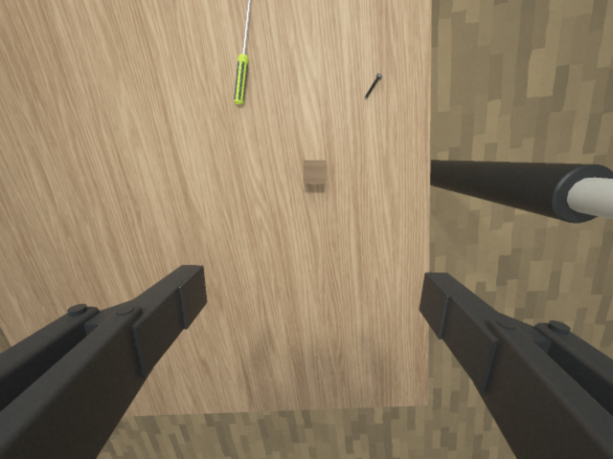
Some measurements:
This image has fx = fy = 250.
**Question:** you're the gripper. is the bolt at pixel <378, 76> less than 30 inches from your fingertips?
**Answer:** yes

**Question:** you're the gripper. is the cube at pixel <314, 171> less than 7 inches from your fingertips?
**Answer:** no

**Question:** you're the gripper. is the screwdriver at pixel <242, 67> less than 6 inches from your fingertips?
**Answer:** no

